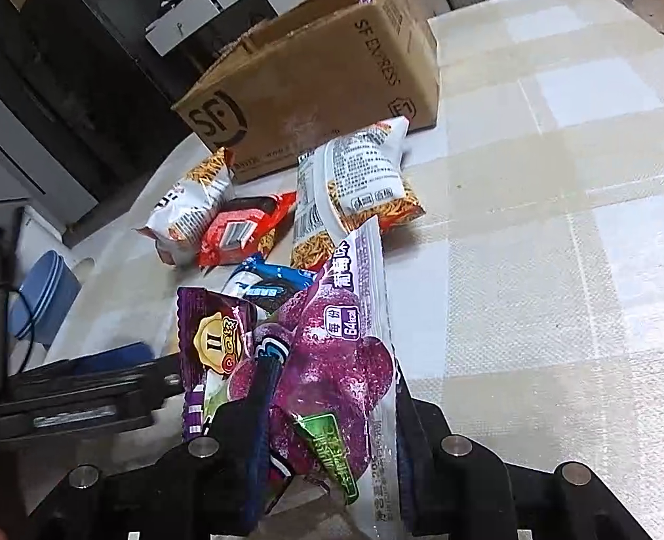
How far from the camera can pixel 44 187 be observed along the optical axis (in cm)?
274.5

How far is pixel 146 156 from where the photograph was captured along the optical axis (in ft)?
7.687

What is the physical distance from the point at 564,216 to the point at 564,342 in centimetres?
7.2

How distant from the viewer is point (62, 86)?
1.946m

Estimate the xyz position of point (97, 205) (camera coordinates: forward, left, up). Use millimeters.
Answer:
(2860, 1903, 532)

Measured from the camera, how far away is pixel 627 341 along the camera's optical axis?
0.427 feet

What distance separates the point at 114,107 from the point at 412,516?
8.488 feet

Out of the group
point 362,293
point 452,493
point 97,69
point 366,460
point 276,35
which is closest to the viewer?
point 452,493

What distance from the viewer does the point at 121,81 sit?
6.117 feet

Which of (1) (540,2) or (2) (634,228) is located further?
(1) (540,2)

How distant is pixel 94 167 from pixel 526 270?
310.7 centimetres

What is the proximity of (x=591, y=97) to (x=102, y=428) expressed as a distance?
348 mm

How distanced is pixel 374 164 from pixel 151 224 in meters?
0.177

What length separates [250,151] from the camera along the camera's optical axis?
35.4cm

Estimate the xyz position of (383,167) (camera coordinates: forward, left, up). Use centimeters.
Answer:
(22.0, -2.9, 5.7)

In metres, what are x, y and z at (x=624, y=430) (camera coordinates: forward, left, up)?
(0.111, -0.108, -0.059)

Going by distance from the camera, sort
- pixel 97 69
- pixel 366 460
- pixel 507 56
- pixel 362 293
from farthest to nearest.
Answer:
pixel 97 69, pixel 507 56, pixel 362 293, pixel 366 460

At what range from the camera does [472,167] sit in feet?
0.794

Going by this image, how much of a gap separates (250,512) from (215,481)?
0.033 feet

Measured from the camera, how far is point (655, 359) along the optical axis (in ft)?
0.388

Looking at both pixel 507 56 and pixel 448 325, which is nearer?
pixel 448 325

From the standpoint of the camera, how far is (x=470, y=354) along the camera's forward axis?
168 millimetres

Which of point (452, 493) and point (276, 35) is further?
point (276, 35)
